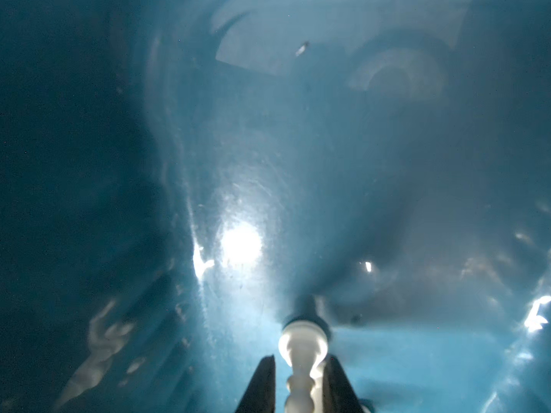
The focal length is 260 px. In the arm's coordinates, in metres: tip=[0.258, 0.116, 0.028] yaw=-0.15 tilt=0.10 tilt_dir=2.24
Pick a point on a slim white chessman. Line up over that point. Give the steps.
Slim white chessman: pixel (304, 344)
Where the gripper would land: (297, 371)
Error right in the image ≈ 0.002 m
Error up in the image ≈ 0.003 m
Image right, in the arm's axes = (cos(yaw), sin(yaw)) = (cos(-0.15), sin(-0.15)) = (0.989, -0.149)
Image up, in the arm's axes = (-sin(yaw), cos(yaw)) = (0.149, 0.989)
Move = error right × image right + error up × image up = 0.002 × (0.989, -0.149) + 0.003 × (0.149, 0.989) = (0.002, 0.003) m
Goal = tip + move = (0.258, 0.116) + (0.002, 0.003) = (0.260, 0.119) m
Distance to move = √(0.002² + 0.003²) = 0.004 m
Already lined up (within 0.02 m)? 0.004 < 0.02, so yes
